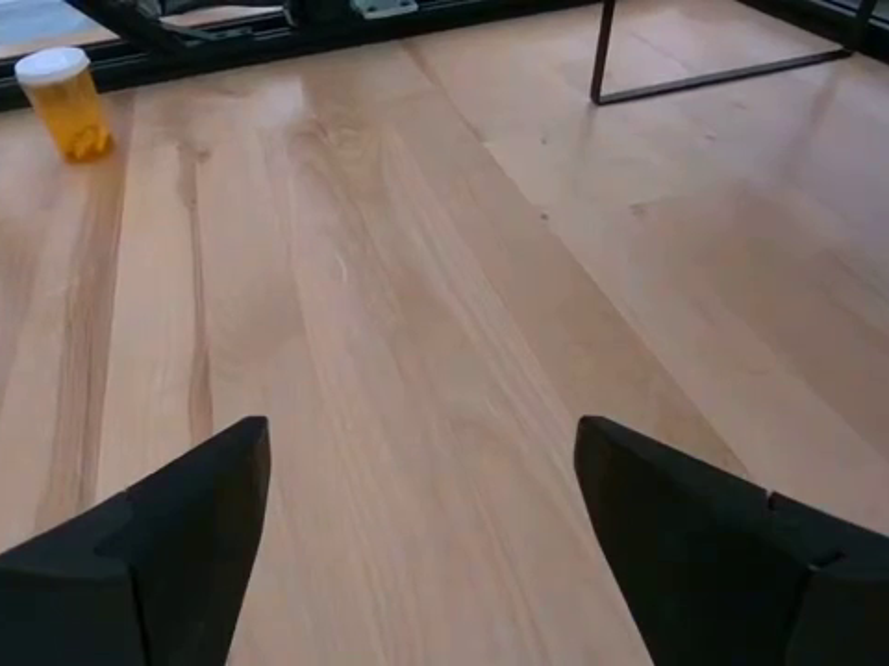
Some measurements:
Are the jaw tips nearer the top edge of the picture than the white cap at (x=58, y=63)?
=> No.
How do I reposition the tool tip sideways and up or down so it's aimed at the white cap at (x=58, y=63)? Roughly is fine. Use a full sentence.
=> The end effector points straight at the white cap at (x=58, y=63) after shifting 21 centimeters to the left and 9 centimeters up.
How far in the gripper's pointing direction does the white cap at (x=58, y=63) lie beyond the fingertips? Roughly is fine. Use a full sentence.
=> For the fingertips to be even with the white cap at (x=58, y=63), the arm must advance 33 centimeters.
